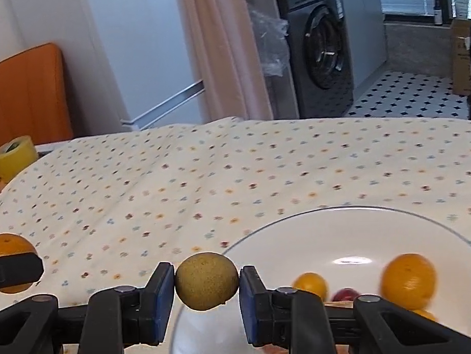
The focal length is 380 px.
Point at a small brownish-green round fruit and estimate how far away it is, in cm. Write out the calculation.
Location: (206, 280)
Edges: (196, 253), (217, 306)
Apparent span = sqrt((217 - 196)**2 + (306 - 253)**2) = 57 px
Actual span ~ 2.1 cm
Depth = focal length * actual span / apparent span = 380 * 2.1 / 57 = 14.0 cm
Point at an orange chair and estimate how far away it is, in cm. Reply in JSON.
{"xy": [23, 95], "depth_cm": 118.2}
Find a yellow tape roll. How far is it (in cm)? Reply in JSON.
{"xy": [14, 157], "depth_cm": 57.6}
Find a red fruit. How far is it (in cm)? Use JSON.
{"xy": [345, 294], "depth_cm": 22.3}
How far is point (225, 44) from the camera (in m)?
1.23
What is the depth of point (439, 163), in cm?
35.0
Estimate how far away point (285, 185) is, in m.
0.39
